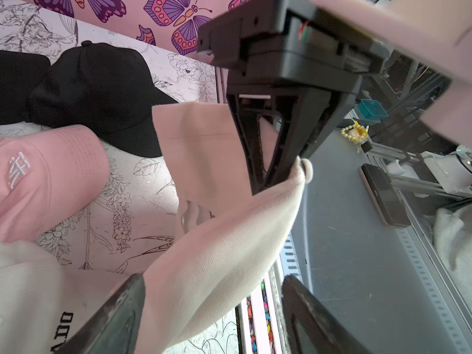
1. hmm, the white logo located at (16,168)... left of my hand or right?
Confirmed: left.
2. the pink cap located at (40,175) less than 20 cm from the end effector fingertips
nope
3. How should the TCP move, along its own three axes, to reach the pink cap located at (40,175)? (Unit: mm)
Shift 218 mm to the left, 26 mm down and 158 mm forward.
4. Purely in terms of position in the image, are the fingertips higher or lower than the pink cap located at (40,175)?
In the image, the fingertips appear lower than the pink cap located at (40,175).
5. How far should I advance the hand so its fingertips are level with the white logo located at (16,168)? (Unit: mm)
Looks like 161 mm.
